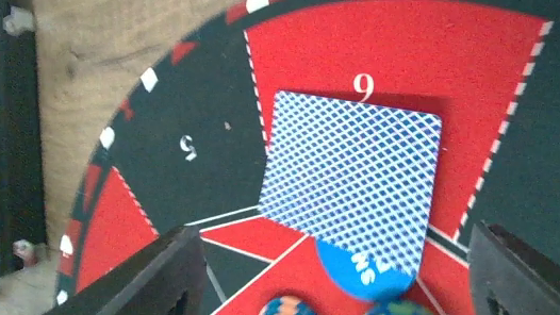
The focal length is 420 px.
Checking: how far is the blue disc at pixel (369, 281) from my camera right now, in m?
Approximately 0.174 meters
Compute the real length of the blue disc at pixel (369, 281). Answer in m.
Approximately 0.038 meters
